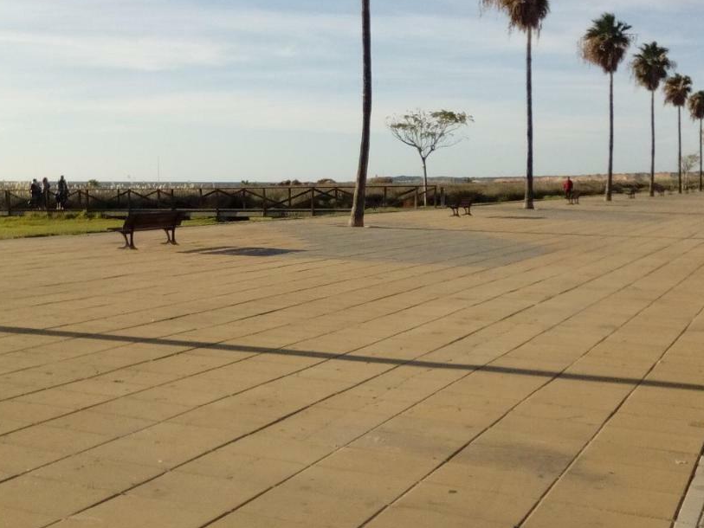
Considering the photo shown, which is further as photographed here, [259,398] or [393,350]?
[393,350]

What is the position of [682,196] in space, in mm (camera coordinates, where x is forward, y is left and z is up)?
(75512, -24666, 5066)

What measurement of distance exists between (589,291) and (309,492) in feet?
30.4

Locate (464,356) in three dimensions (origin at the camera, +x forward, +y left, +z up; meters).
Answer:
(8.68, -0.96, -0.79)

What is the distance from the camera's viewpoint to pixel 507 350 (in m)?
8.97

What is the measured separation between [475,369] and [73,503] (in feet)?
13.3

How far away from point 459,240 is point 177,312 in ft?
41.6

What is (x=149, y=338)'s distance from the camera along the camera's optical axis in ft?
30.8

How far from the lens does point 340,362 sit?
8364mm

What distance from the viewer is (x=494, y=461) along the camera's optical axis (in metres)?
5.55

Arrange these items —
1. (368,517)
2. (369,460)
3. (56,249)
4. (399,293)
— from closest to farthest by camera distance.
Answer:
(368,517) < (369,460) < (399,293) < (56,249)

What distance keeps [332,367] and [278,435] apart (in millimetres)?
2118

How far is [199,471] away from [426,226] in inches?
919

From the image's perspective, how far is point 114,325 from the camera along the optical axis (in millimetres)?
10089

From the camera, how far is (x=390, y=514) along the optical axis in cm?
469

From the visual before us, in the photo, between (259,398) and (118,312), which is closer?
(259,398)

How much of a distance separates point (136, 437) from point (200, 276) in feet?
28.8

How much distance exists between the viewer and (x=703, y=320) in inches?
433

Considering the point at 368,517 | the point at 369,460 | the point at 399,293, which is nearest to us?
the point at 368,517

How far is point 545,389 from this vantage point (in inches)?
291

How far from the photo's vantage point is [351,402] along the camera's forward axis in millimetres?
6895

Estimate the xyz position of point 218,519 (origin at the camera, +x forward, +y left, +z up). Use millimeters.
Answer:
(4596, 605, -1160)
